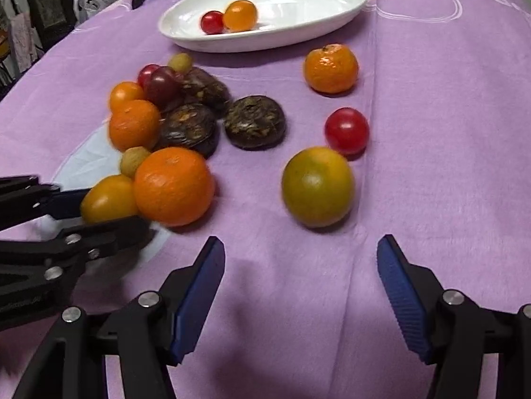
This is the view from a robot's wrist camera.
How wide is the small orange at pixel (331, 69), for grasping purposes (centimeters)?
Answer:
Maybe 4.2cm.
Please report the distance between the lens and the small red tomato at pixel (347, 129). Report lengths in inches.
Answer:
Maybe 6.6in.
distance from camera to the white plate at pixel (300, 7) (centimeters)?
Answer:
Somewhere near 33.8cm.
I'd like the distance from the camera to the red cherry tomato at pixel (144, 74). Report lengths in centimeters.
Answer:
The red cherry tomato at pixel (144, 74) sits about 23.1cm away.
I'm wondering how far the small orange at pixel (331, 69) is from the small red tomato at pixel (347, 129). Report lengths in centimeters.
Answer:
6.2cm
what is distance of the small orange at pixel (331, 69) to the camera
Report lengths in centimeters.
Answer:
Approximately 20.5cm.
